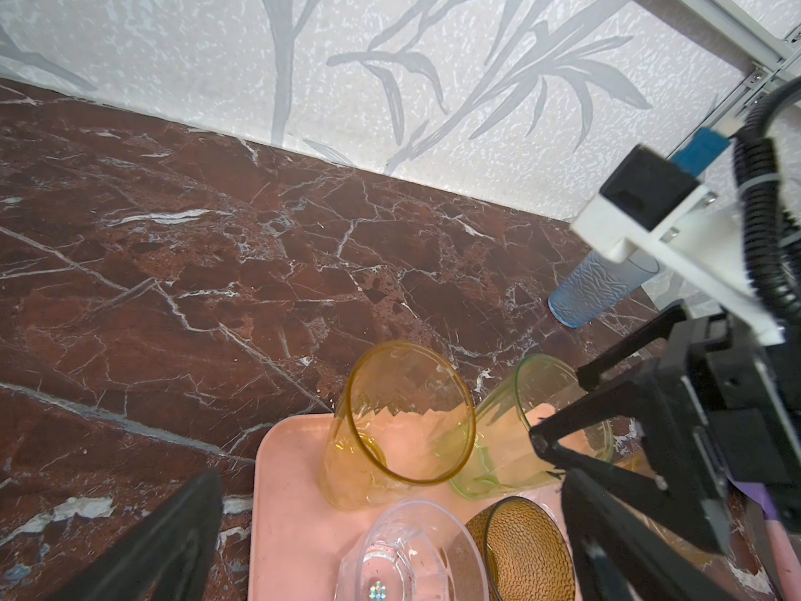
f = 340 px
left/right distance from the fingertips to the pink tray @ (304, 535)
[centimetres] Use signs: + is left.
6.8
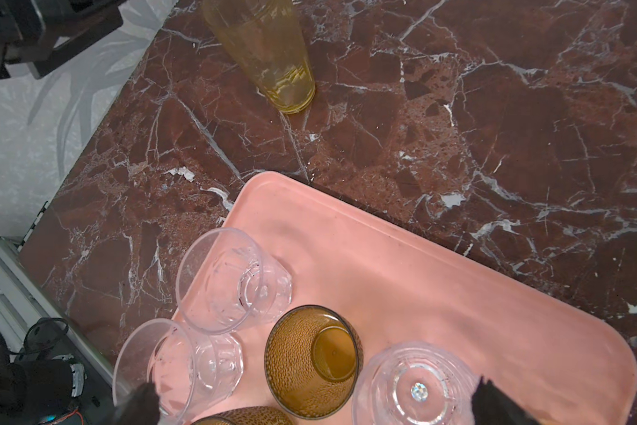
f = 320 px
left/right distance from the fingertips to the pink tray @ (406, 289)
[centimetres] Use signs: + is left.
-9.3
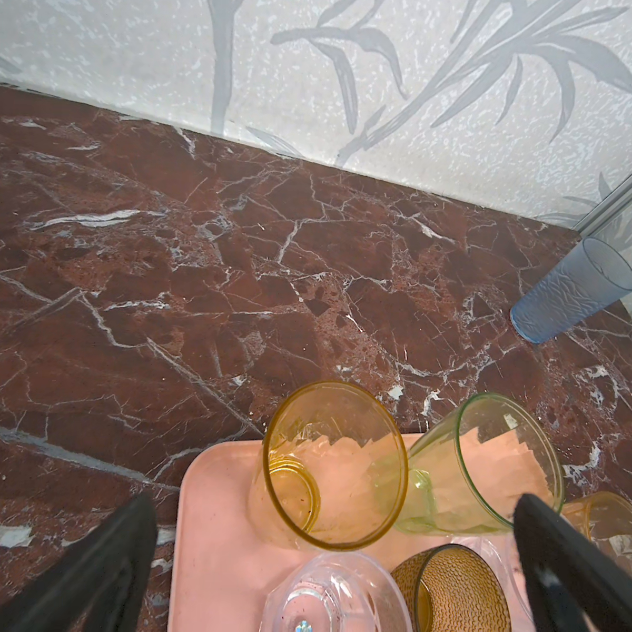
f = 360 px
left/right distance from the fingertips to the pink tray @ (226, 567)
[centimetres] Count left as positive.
8.2
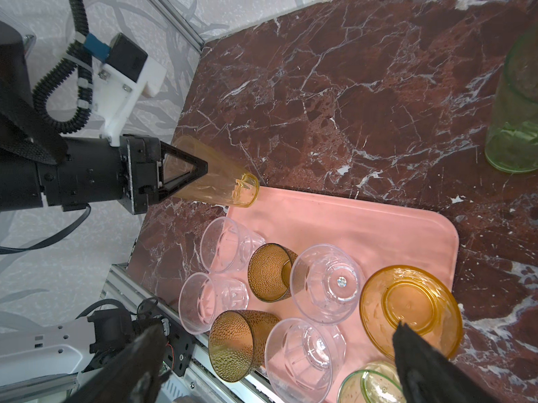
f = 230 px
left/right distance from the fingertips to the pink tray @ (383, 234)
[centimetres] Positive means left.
-15.6
